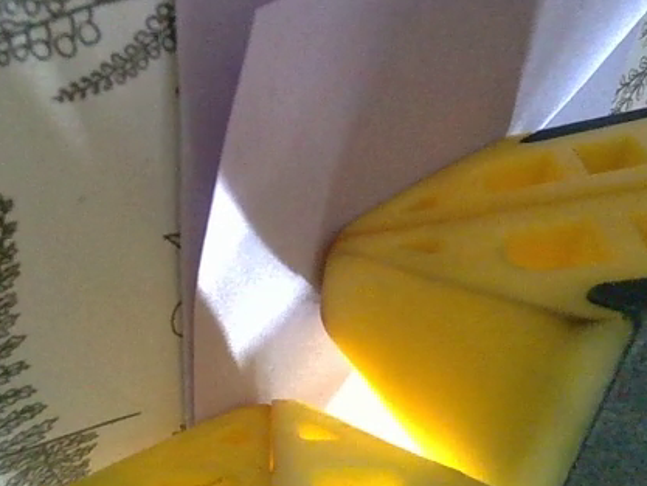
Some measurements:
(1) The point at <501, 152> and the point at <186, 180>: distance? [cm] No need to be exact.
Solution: 5 cm
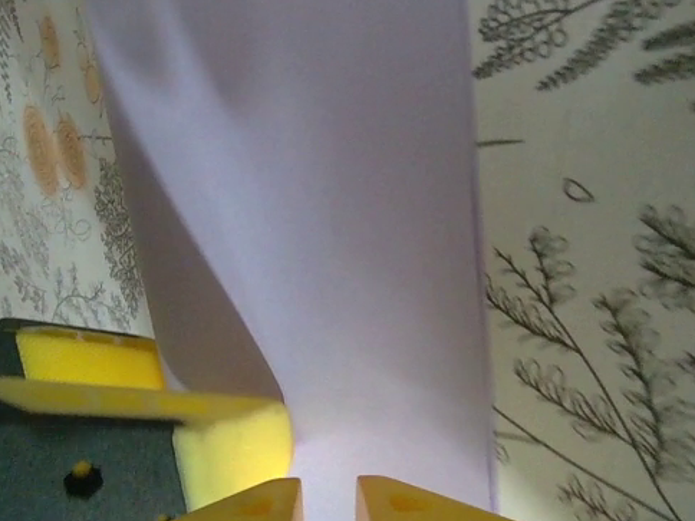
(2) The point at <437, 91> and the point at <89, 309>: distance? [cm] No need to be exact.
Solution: 21 cm
